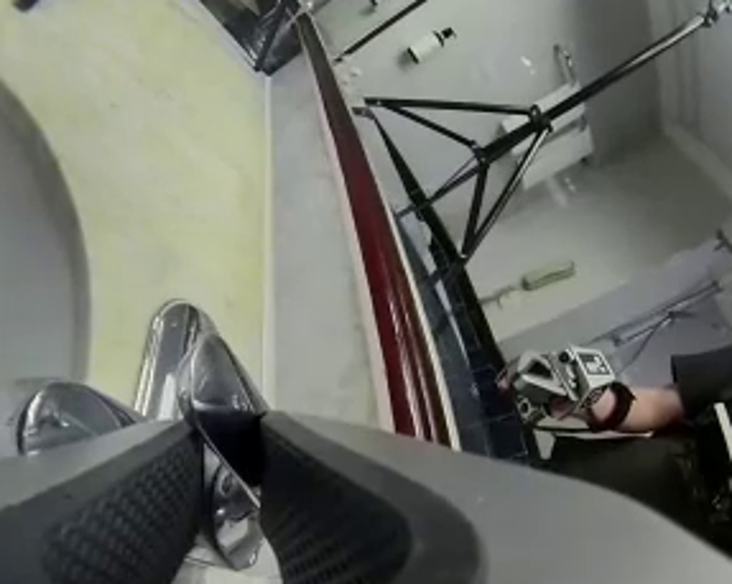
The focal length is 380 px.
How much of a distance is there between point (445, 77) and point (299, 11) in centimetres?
84.4

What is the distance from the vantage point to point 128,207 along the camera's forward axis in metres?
0.235

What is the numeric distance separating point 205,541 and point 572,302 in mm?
1776

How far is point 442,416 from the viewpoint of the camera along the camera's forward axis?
0.250m

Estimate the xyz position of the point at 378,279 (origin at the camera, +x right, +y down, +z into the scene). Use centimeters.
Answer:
(1.0, -1.0, 31.4)

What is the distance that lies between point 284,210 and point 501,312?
152.5cm

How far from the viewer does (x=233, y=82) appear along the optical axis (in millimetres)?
519

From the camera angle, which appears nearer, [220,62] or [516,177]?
[220,62]

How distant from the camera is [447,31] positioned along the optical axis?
3.763ft

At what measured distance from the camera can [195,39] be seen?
1.493 ft

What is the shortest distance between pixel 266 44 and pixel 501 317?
1.491m

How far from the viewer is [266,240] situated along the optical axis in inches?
15.90

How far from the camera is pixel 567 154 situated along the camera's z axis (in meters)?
1.623

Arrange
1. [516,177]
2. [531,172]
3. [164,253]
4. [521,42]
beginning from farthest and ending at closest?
[531,172], [521,42], [516,177], [164,253]

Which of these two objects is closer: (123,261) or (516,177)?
(123,261)

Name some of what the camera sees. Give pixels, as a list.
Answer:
- faucet lever [195, 383]

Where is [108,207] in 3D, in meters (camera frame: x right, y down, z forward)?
(-0.171, -0.054, 0.215)

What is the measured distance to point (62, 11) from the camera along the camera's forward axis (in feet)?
0.700
